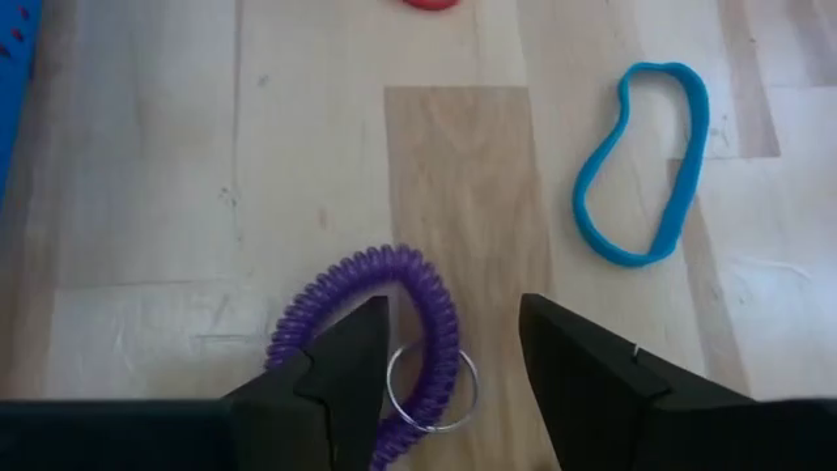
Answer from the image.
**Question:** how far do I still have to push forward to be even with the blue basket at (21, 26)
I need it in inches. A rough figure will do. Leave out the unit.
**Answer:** 1

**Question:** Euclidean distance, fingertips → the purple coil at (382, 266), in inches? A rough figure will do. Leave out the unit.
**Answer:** 1

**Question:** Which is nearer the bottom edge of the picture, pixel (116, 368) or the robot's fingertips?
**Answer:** pixel (116, 368)

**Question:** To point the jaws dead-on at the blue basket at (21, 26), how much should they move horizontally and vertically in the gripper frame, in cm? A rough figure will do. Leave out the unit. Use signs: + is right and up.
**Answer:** [-11, 7]

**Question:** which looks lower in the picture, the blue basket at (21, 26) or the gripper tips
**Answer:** the gripper tips

